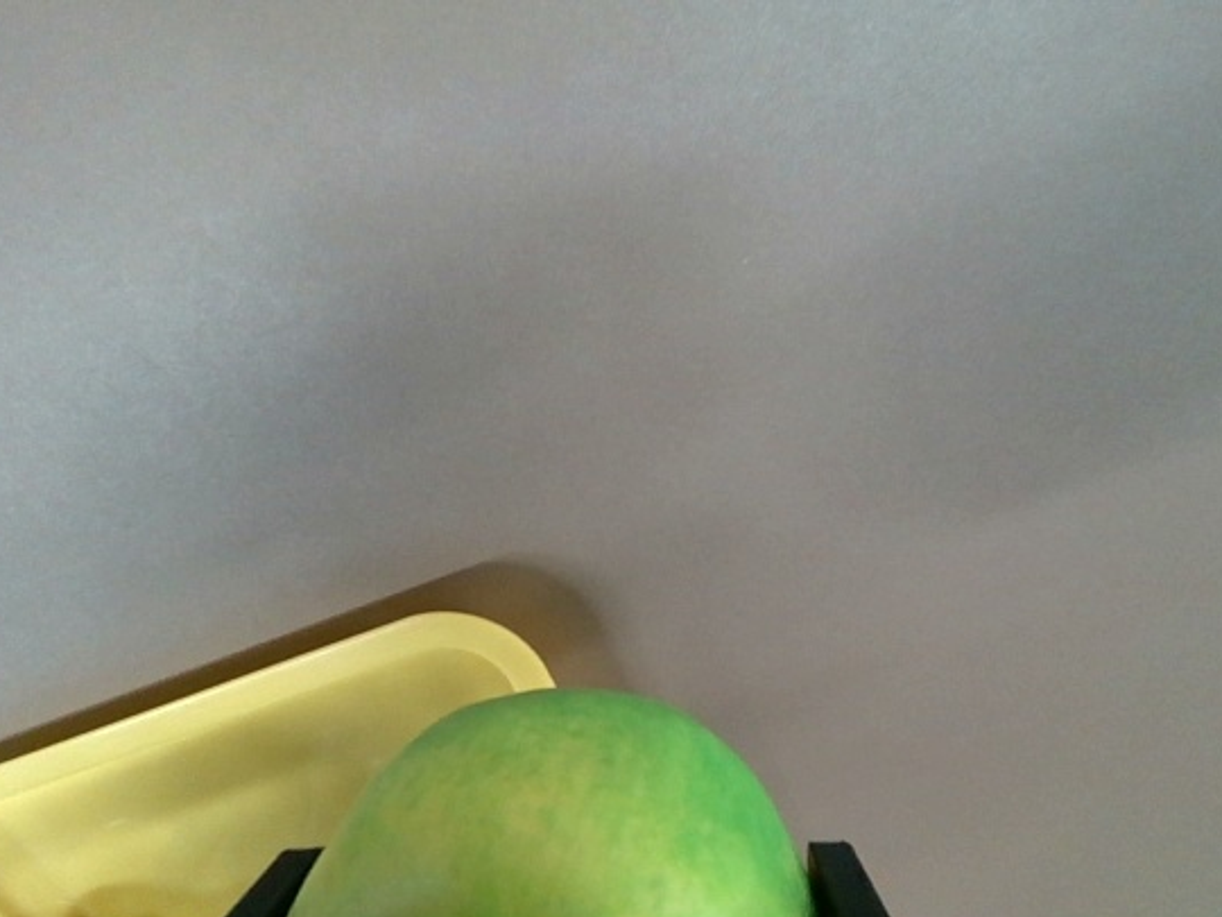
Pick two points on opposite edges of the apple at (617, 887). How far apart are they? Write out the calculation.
Actual size ≈ 7.4 cm
Edge pixels: (302, 887), (806, 887)
Size in pixels = 806 - 302 = 504 px
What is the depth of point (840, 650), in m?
0.333
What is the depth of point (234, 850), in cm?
38.2
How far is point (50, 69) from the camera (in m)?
0.255
